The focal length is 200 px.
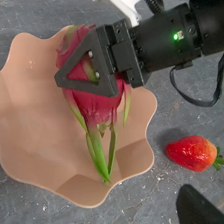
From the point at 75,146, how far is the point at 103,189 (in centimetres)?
7.4

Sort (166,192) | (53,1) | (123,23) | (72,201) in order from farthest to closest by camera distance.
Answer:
1. (53,1)
2. (166,192)
3. (72,201)
4. (123,23)

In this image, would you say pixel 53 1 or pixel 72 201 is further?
pixel 53 1

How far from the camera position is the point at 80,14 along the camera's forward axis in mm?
445

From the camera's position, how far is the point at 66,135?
307 mm

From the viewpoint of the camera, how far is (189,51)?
0.662ft

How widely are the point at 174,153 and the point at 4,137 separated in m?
0.269

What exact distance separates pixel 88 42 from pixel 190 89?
1.190ft

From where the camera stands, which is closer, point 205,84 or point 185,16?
point 185,16

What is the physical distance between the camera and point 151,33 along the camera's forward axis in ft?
0.655

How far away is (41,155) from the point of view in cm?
26.4

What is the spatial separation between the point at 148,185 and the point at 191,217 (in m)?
0.254

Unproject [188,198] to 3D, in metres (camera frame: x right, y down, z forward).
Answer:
(0.033, 0.036, 0.104)

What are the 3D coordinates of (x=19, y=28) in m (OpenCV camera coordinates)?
(-0.185, -0.157, 0.355)

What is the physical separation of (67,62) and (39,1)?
28.3 centimetres

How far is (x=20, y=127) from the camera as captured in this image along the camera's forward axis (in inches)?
10.32

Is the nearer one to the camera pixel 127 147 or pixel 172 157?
pixel 127 147

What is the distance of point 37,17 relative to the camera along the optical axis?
385 mm

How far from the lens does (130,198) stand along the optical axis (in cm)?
32.5

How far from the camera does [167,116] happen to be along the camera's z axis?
0.429 meters

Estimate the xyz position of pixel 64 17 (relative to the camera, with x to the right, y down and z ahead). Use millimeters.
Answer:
(-108, -201, 419)

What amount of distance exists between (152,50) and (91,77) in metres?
0.069

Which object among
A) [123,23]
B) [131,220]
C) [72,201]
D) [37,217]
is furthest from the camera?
[131,220]
